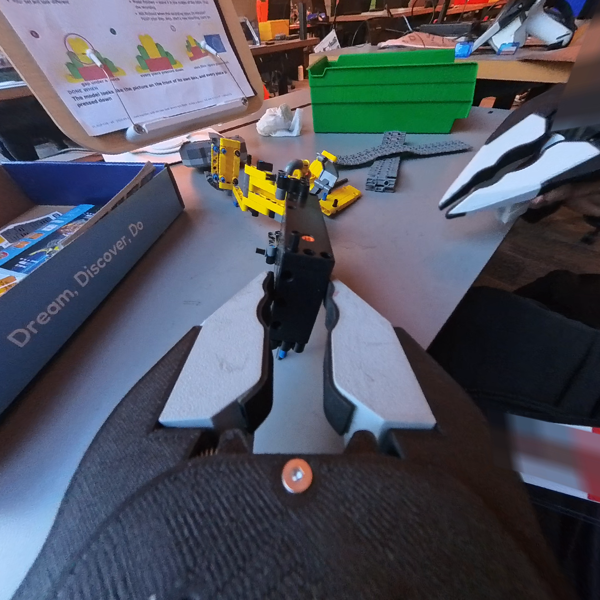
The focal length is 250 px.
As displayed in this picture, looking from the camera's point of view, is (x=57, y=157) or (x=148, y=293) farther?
(x=57, y=157)

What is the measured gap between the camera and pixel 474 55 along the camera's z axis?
59.1 centimetres

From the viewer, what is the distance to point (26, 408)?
16.7 cm

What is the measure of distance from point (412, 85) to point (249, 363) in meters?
0.57

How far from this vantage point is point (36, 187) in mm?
338

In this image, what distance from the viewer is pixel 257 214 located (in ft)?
0.92

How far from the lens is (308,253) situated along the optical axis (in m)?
0.12

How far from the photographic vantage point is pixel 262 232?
29.3 centimetres

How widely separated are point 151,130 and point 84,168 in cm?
10.2

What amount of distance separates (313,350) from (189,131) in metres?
0.41

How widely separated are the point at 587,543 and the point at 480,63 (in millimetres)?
812

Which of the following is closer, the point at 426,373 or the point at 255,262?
the point at 426,373

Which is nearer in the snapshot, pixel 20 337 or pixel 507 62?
pixel 20 337

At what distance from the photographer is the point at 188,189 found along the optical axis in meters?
0.38

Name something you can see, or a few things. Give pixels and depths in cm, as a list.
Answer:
- long black block [305, 247]: 12.2 cm
- dark box [81, 259]: 19.9 cm
- instruction board [130, 65]: 33.9 cm
- green bin [389, 97]: 45.6 cm
- grey table [406, 247]: 26.3 cm

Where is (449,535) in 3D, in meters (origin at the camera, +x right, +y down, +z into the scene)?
(0.025, 0.040, 0.043)

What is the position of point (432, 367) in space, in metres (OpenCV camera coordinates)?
(0.041, 0.021, 0.078)

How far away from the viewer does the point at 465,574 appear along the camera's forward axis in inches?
1.53
